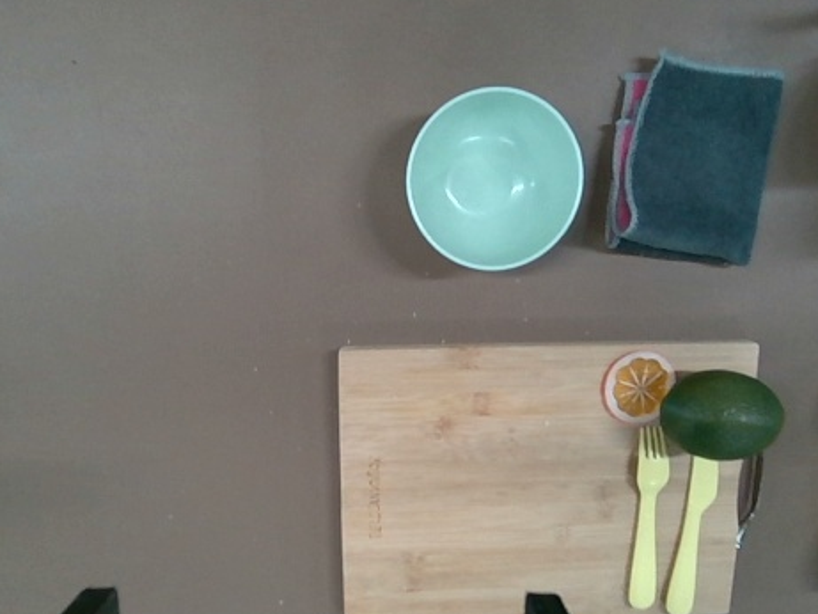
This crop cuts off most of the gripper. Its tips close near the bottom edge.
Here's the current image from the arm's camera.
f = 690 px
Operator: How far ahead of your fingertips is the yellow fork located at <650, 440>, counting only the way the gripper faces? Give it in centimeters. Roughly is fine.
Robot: 37 cm
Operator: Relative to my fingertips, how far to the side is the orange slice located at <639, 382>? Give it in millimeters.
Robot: right by 220 mm
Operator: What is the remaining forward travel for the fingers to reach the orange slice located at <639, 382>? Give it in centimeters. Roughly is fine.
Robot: 37 cm
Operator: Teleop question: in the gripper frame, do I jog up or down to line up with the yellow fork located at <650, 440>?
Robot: down
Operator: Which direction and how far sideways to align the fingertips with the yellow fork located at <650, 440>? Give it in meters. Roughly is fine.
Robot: right by 0.23 m
